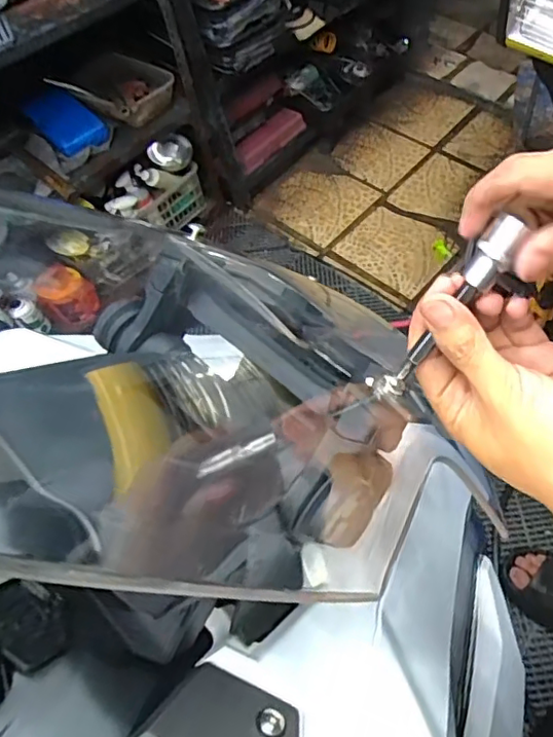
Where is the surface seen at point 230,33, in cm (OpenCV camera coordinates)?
(-10.8, -81.3, 133.4)

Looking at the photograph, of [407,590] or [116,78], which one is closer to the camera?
[407,590]

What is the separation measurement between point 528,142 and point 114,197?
3.394 feet

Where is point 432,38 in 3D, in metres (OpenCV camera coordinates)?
(0.606, -1.288, 2.066)

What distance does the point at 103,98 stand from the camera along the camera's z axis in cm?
140.3

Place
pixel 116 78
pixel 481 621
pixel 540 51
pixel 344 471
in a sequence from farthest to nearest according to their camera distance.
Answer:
pixel 116 78, pixel 540 51, pixel 481 621, pixel 344 471

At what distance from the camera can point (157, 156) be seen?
5.237 ft

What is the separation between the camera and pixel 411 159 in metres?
1.853

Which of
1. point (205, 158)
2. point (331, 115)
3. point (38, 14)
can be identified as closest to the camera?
point (38, 14)

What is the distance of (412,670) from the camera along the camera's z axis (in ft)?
1.198

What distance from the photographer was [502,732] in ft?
1.363

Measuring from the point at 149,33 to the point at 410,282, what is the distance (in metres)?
0.971

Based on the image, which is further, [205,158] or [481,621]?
[205,158]

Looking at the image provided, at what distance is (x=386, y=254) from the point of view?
5.543 feet

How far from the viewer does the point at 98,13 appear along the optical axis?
3.724 ft

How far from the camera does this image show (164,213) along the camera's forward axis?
1664 mm

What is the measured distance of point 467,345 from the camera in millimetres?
276

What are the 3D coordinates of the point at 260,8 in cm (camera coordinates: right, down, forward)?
(-3.8, -88.2, 133.1)

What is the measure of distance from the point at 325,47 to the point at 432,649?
5.764ft

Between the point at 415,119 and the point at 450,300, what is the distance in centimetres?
194.0

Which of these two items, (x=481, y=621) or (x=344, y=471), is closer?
(x=344, y=471)

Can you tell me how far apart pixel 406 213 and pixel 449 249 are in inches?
6.90

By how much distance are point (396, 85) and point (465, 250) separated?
74.3 cm
